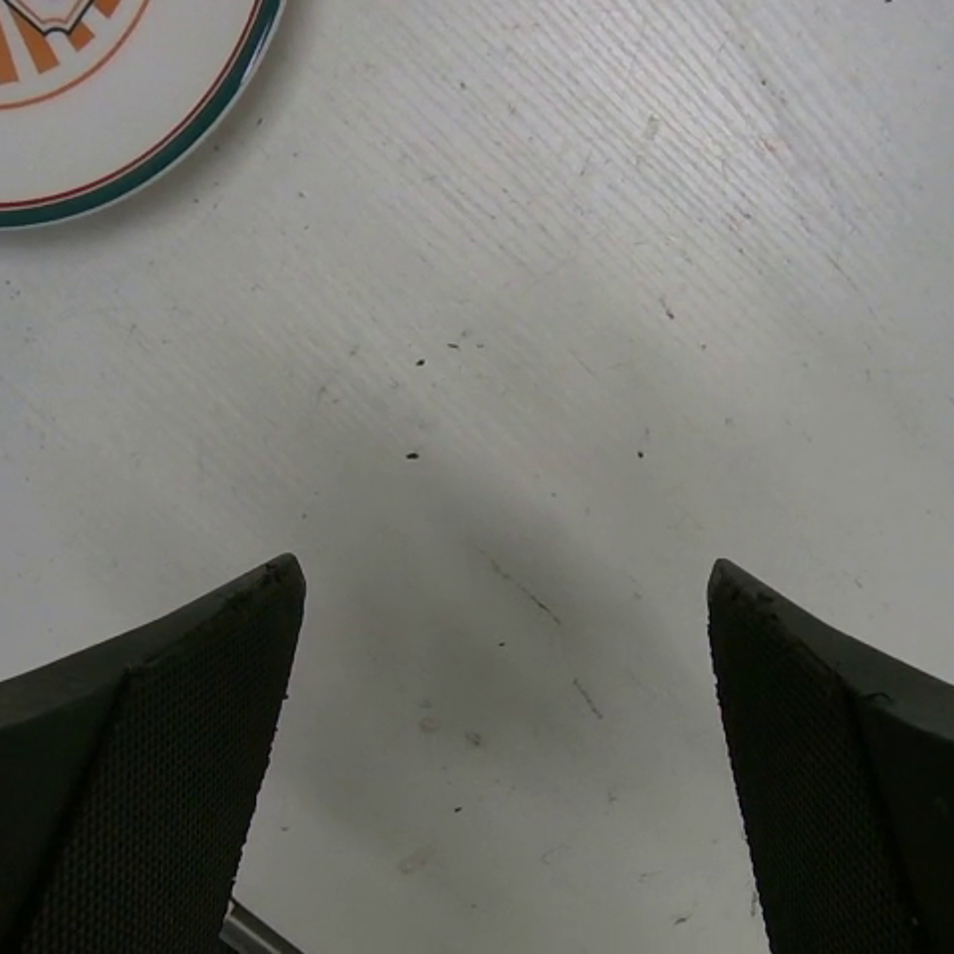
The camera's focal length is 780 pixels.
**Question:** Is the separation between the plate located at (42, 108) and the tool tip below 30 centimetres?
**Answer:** yes

